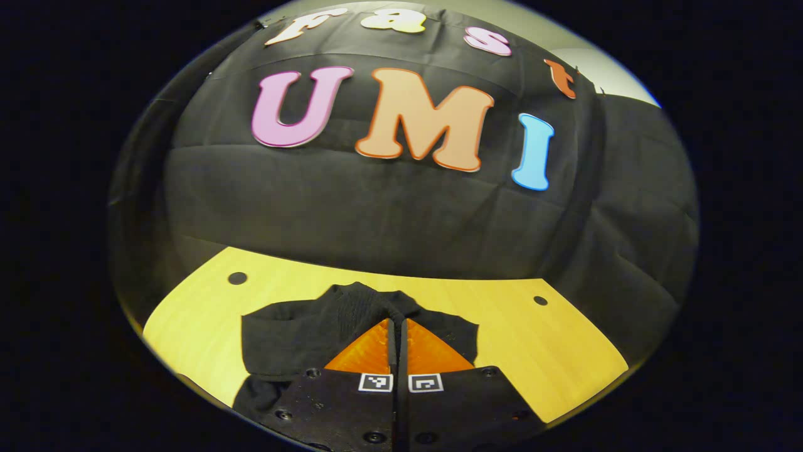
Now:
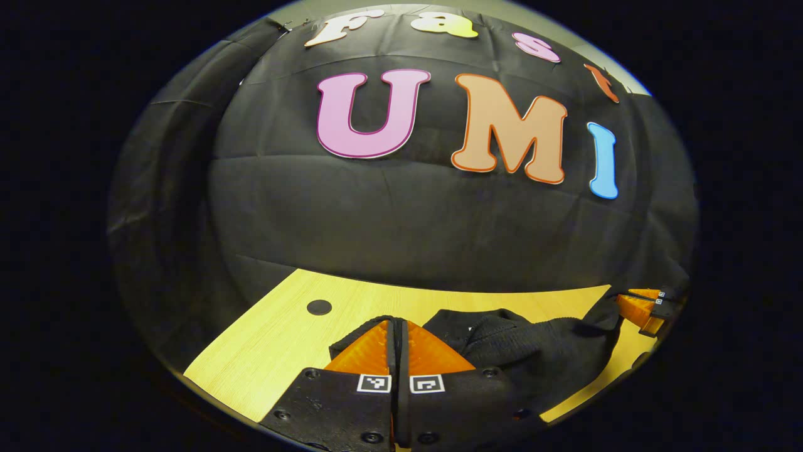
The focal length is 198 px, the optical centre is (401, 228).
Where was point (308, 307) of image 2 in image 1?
[229, 278]
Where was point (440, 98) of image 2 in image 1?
[358, 92]
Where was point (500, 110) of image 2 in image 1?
[412, 100]
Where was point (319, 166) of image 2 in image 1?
[250, 154]
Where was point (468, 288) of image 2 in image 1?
[376, 269]
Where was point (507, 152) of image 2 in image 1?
[414, 139]
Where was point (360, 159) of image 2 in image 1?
[282, 147]
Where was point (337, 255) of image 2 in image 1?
[260, 235]
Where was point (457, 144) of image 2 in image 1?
[365, 132]
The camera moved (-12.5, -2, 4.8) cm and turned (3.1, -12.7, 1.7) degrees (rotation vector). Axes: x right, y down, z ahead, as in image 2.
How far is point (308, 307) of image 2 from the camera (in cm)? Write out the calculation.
Same point in image 1: (229, 278)
Lens distortion: too large to triangulate
Depth ≈ 32.5 cm
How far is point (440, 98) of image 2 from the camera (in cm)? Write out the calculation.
Same point in image 1: (358, 92)
Lens distortion: too large to triangulate
Depth ≈ 36.9 cm
